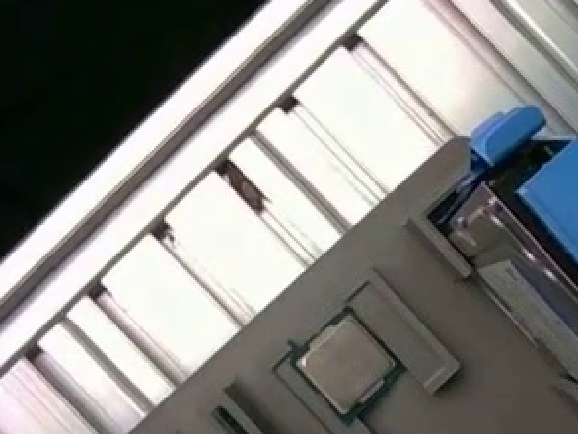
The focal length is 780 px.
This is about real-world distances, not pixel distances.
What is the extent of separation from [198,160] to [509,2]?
0.155m

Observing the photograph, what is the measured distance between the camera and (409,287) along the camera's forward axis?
332mm

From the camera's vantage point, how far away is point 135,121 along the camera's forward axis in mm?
1194

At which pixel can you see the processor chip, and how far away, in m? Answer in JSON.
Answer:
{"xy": [344, 361], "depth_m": 0.326}

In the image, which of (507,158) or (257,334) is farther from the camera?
(257,334)

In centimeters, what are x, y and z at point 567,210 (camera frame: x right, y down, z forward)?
(6.6, -0.2, 18.1)

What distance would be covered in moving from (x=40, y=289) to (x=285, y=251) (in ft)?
0.362

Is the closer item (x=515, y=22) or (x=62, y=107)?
(x=515, y=22)

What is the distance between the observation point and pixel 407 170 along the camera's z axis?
1.136 ft

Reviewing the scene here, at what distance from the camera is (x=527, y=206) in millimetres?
182

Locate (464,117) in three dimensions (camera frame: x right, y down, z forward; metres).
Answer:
(0.078, -0.044, 0.346)

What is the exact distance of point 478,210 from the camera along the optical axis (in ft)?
0.691

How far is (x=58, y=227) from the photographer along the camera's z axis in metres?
0.363

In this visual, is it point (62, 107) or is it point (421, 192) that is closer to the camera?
point (421, 192)

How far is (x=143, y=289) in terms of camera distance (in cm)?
35.8

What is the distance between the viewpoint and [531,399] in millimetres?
322

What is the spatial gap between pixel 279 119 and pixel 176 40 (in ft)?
2.871

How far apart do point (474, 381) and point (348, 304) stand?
64mm
